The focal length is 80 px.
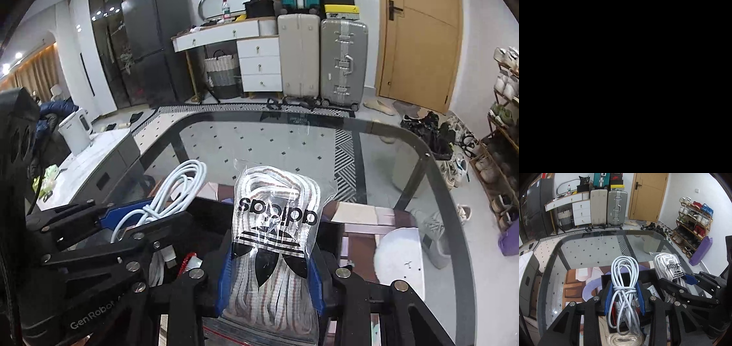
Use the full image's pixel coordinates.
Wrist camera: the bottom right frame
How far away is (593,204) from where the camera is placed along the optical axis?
108.4 cm

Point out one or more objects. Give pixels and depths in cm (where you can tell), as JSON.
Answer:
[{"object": "coiled white cable", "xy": [625, 276]}, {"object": "glass bench", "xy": [593, 247]}, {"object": "black box", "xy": [647, 275], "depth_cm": 20.7}]

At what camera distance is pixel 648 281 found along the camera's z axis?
23.5 cm

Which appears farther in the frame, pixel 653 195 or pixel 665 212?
pixel 665 212

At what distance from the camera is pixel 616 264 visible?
131mm

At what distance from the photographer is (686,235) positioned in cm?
113.1

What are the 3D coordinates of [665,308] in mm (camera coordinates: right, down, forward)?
(39, 46, 63)

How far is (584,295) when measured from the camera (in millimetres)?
191

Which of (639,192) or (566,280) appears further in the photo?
(639,192)

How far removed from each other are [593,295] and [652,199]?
7.514ft

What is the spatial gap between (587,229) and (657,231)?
47.63 inches

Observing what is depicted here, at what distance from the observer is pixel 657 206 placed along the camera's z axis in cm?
171.0

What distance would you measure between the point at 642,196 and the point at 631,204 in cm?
37.1

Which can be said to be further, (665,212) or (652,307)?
(665,212)

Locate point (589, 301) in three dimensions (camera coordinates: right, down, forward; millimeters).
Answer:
(-36, 41, 70)

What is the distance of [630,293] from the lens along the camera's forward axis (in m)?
0.101

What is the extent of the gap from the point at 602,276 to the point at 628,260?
0.217 feet

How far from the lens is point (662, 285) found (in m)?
0.119
